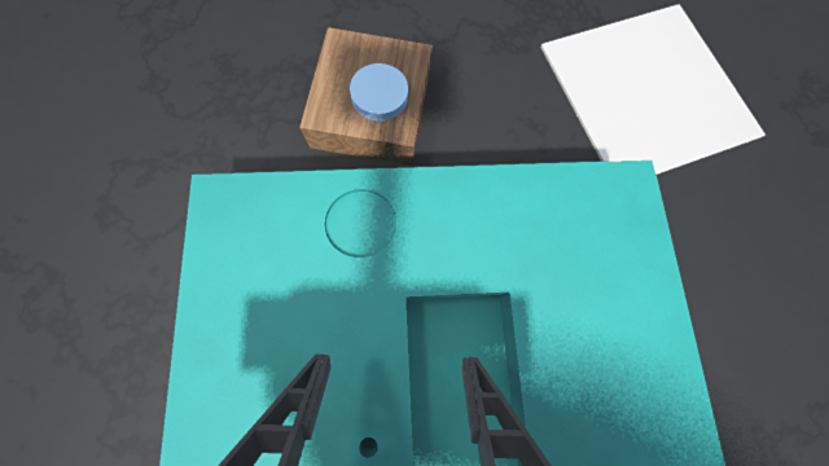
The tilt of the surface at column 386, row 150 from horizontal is 90 degrees.
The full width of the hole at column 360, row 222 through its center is 3.1 cm.
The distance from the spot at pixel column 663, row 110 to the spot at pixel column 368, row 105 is 18.2 cm.
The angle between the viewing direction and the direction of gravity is 15 degrees.
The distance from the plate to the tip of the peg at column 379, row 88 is 0.7 cm.
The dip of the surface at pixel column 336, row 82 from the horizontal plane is 0 degrees.
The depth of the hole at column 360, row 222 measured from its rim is 0.3 cm.
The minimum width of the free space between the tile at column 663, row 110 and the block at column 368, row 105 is 7.6 cm.
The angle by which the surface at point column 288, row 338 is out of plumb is 90 degrees.
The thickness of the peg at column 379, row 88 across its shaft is 3.0 cm.
